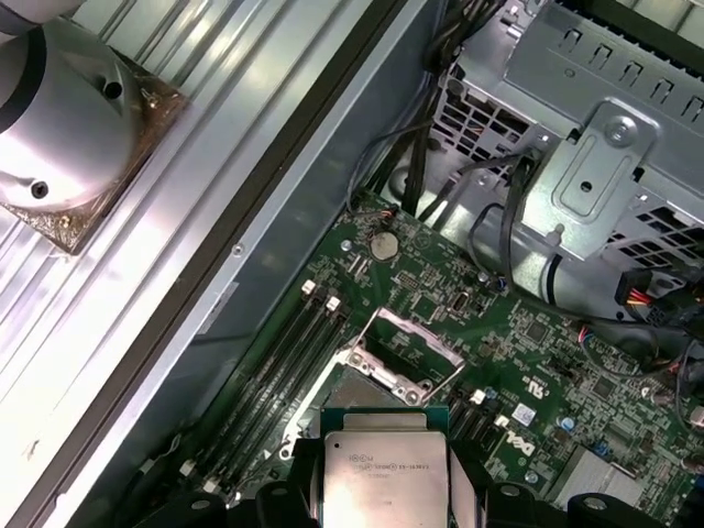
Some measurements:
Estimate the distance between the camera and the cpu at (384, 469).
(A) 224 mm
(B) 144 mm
(B) 144 mm
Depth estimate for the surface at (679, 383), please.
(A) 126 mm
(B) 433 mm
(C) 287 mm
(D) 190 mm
(C) 287 mm
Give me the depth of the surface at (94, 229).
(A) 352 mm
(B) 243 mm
(A) 352 mm
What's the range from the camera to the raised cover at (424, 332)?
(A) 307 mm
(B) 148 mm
(A) 307 mm
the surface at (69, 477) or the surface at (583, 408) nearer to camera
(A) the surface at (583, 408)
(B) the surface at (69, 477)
(B) the surface at (69, 477)
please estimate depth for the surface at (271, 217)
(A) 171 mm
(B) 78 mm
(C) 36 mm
(A) 171 mm
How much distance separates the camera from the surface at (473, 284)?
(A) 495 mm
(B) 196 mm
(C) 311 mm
(C) 311 mm
